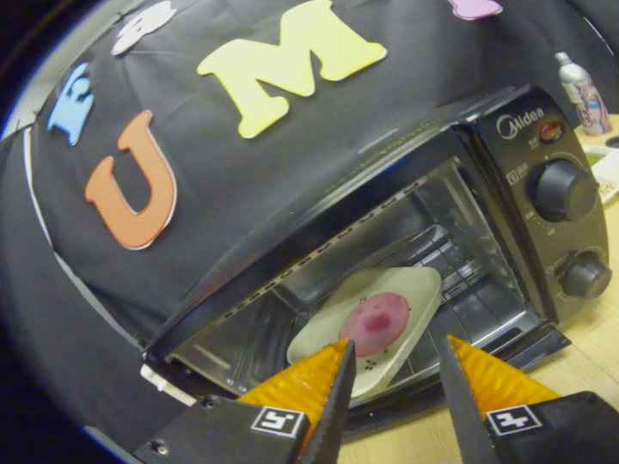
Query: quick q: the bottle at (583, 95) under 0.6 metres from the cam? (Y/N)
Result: Y
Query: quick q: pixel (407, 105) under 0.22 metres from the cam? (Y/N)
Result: N
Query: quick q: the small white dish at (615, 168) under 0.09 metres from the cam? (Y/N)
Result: N
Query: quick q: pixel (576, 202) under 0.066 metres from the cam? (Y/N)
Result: N
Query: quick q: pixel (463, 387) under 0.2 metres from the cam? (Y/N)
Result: Y
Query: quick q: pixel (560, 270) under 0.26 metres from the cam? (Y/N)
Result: Y
